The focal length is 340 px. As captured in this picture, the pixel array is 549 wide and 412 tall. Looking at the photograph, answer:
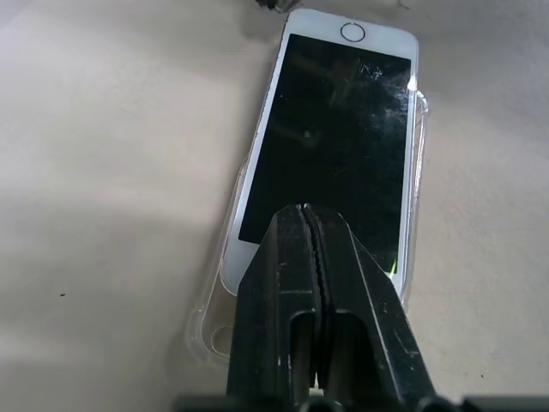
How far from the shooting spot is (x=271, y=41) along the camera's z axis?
0.471 ft

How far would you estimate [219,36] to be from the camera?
0.469ft

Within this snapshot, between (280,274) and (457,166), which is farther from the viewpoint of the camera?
(457,166)

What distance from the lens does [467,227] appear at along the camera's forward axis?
113 mm

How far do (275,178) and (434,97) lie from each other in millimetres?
79

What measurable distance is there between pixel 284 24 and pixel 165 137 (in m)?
0.069

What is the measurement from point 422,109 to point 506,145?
0.035 m

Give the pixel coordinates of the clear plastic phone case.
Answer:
[215,321]

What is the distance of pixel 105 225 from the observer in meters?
0.102

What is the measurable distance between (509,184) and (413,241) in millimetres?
48

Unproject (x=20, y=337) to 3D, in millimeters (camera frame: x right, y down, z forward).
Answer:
(-66, 34, 87)

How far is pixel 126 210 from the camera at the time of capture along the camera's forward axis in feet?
0.344

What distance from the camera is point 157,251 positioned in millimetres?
100

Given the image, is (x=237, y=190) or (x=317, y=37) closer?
(x=237, y=190)

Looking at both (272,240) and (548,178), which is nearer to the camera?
(272,240)

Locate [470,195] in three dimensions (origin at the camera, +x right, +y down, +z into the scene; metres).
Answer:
(0.069, -0.004, 0.118)

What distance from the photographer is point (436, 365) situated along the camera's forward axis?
0.093m

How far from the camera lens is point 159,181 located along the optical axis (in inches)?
4.35
